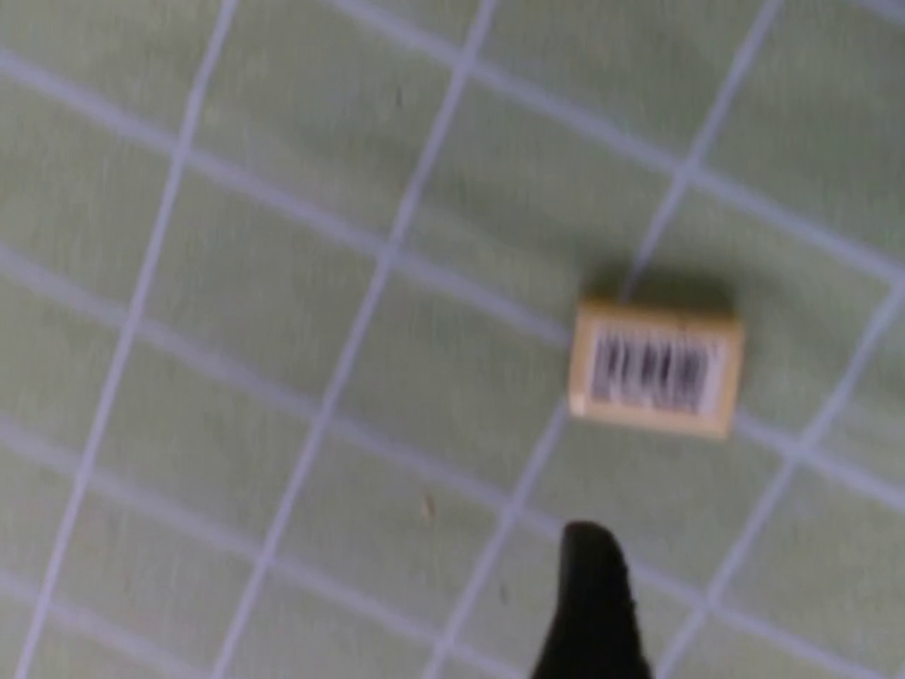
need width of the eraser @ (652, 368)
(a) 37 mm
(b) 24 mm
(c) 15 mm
a

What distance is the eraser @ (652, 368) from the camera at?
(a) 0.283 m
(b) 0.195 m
b

